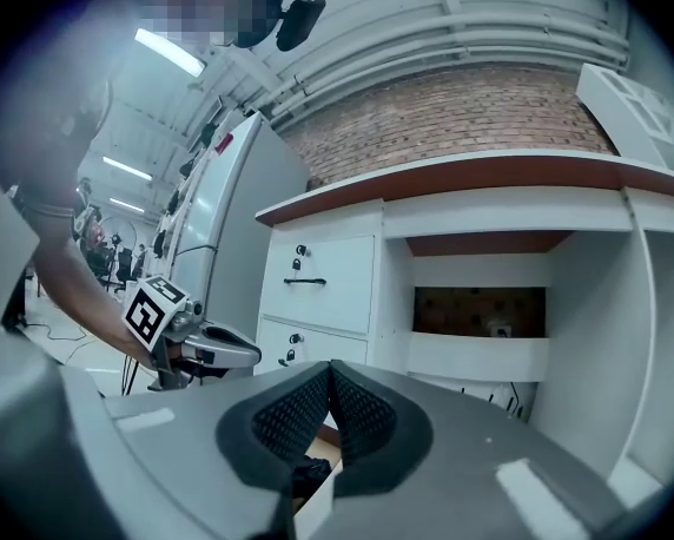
[request] Need depth of the spot at <410, 300> from the camera. A rough figure will do. Don't use digits.
[reply] Fifty-nine centimetres
[request] Of the two, the spot at <486, 212> and the spot at <293, 335>, which one is farther back?
[reply] The spot at <293, 335>
[request] How far away does the spot at <367, 210> sit from the point where this was shot? A rough figure will do. Don't use digits.
[reply] Thirty-five centimetres
[request] Is the spot at <302, 136> farther from the camera than the spot at <403, 297>, or is it the other way around?
[reply] The spot at <302, 136>
[request] In the actual world, the spot at <355, 251> is how far from the spot at <403, 297>? A rough figure will do. Don't use digits.
[reply] Twenty-four centimetres
[request] What's the depth of the spot at <355, 251> in this frame? A rough figure will do. Don't use digits.
[reply] Thirty-four centimetres
